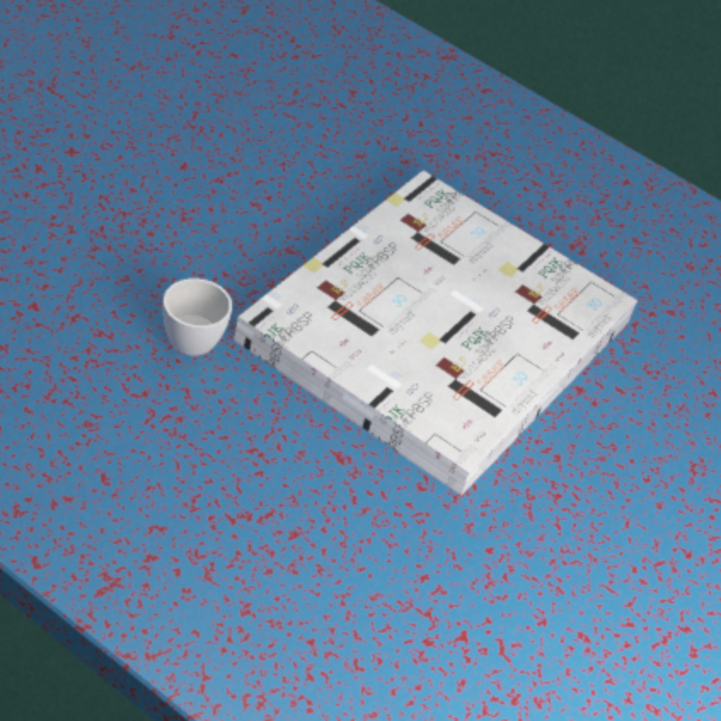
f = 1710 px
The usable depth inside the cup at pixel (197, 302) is 1.1 inches.
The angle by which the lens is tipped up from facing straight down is 45 deg.
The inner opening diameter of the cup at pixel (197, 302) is 1.7 inches.
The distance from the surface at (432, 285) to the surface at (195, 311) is 6.8 inches.
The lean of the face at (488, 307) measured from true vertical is 90 deg.
